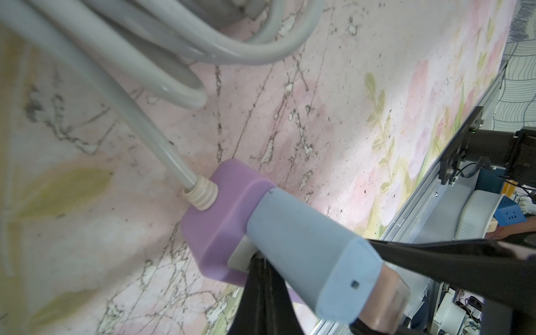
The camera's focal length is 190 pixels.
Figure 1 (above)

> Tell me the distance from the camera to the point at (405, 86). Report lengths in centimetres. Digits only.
20.4
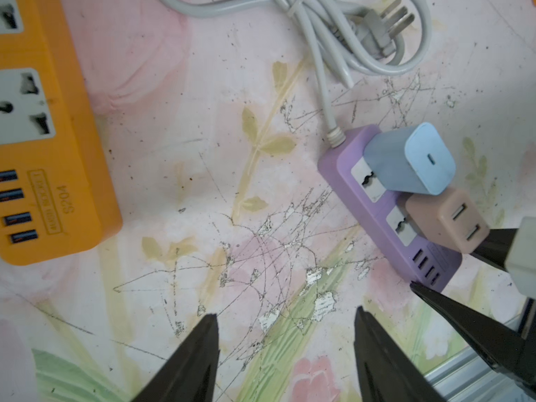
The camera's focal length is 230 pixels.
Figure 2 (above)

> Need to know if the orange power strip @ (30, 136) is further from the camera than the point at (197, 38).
No
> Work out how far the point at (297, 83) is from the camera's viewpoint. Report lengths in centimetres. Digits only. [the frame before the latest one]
12.1
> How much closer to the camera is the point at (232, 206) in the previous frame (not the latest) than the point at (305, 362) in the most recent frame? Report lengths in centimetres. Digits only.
13.2
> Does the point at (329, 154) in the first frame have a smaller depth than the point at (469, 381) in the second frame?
Yes
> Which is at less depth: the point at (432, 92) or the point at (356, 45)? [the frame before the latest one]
point at (356, 45)
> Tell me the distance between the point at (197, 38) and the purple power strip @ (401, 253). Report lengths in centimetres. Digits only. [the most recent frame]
22.5
